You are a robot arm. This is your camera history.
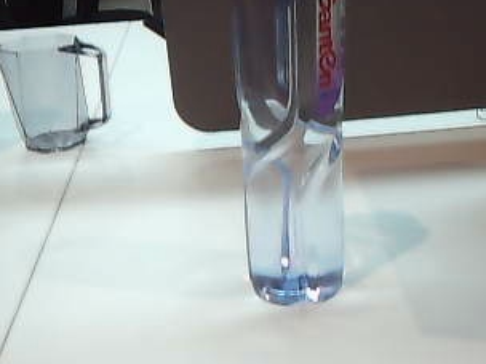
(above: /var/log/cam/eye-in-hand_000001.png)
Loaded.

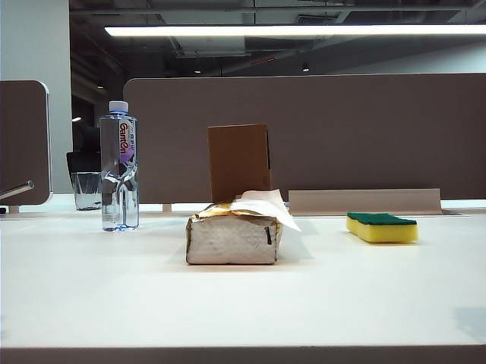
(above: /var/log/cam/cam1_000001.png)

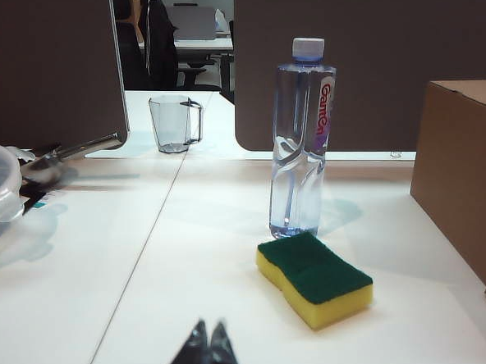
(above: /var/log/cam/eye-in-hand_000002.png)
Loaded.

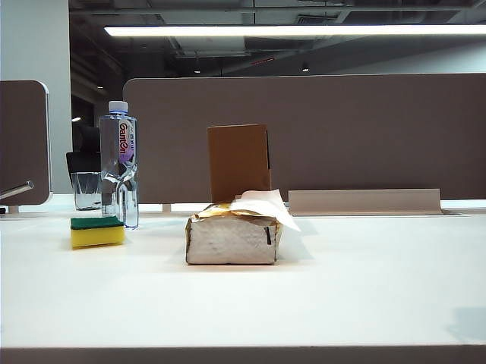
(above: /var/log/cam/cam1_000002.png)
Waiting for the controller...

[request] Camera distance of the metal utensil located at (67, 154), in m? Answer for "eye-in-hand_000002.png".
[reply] 0.598
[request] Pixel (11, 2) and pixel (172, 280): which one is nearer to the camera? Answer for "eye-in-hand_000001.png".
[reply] pixel (172, 280)
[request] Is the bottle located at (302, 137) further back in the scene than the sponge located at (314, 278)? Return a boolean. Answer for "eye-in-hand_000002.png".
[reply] True
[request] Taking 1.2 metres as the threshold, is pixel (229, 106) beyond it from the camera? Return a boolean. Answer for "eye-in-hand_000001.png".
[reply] False
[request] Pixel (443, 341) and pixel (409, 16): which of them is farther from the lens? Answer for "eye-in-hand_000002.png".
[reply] pixel (409, 16)
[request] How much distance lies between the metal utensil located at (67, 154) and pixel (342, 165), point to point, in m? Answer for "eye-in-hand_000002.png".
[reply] 0.477
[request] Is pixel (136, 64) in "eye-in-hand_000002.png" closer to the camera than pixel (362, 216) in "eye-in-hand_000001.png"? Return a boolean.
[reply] False
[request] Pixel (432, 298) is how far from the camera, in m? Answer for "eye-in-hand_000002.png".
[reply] 0.365
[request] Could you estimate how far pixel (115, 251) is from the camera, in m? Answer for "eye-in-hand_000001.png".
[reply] 0.541
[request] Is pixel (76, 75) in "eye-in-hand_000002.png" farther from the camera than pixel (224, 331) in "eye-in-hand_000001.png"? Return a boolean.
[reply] True
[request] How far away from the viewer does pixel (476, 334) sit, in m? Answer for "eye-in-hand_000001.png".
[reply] 0.412
